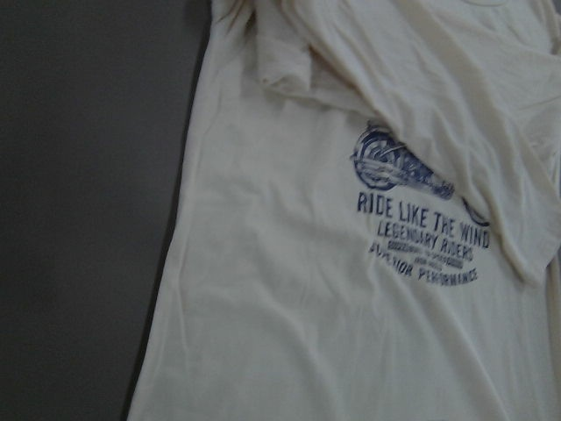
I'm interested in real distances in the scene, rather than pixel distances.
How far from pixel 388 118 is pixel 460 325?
193 millimetres

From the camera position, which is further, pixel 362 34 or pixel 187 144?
pixel 362 34

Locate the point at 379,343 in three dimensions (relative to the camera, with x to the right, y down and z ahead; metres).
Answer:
(0.076, 0.101, 0.317)

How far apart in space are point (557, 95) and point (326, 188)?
1.028 ft

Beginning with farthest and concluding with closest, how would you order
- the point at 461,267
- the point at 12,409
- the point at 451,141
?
the point at 461,267, the point at 451,141, the point at 12,409

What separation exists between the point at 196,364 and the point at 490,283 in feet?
0.98

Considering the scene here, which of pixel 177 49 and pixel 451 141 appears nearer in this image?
pixel 177 49

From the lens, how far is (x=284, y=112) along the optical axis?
0.927 feet

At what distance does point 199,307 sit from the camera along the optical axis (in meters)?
0.25

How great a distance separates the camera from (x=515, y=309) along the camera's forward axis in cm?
41.2

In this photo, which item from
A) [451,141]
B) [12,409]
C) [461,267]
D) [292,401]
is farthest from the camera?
[461,267]

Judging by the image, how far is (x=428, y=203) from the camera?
0.36 metres

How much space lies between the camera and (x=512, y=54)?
39.9 cm

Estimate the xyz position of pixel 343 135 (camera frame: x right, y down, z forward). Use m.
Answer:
(0.047, -0.058, 0.306)

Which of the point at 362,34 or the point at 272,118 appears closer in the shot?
the point at 272,118

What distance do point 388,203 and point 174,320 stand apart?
19.2 centimetres

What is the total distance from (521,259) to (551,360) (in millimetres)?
122

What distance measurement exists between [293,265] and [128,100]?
0.481ft

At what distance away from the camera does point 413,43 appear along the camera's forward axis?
337 millimetres

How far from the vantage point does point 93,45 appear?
0.751 feet

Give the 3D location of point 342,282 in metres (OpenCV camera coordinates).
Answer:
(0.046, 0.052, 0.304)

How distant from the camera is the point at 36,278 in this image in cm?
21.0

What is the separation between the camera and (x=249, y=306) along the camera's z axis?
26.1 centimetres
